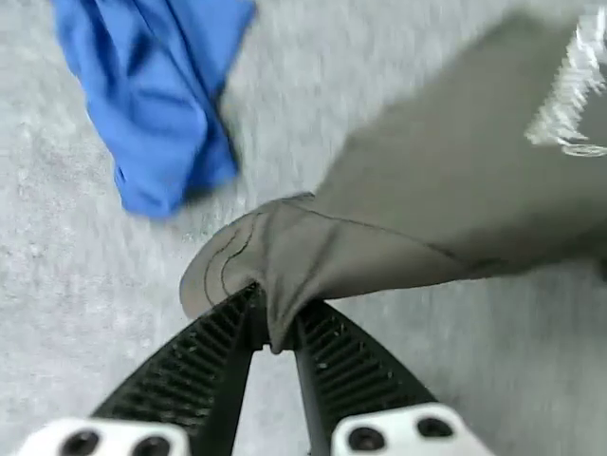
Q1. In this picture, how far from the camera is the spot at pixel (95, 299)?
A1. 301 millimetres

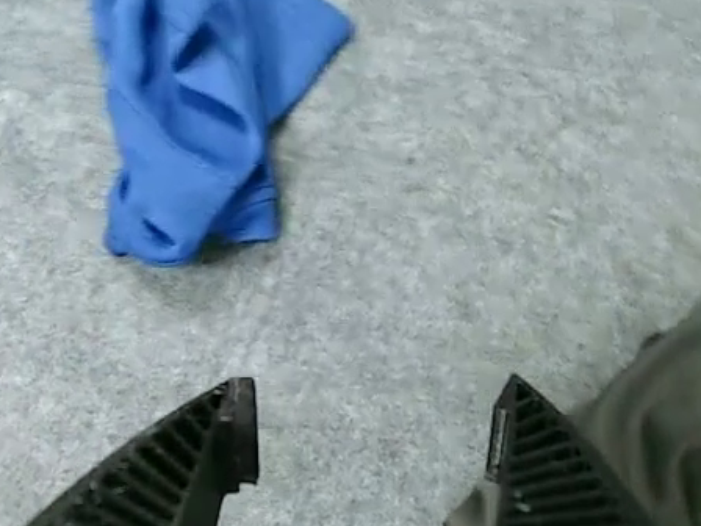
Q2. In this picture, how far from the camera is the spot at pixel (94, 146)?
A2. 344 millimetres

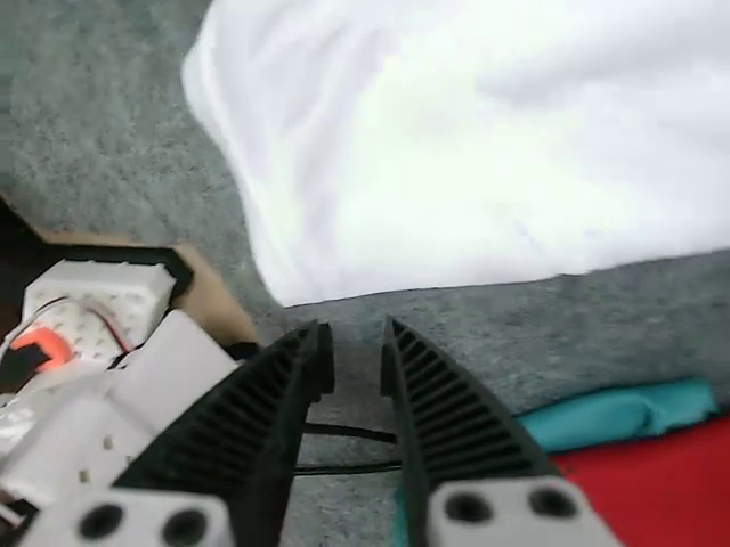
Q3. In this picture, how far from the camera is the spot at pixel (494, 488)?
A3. 78 millimetres

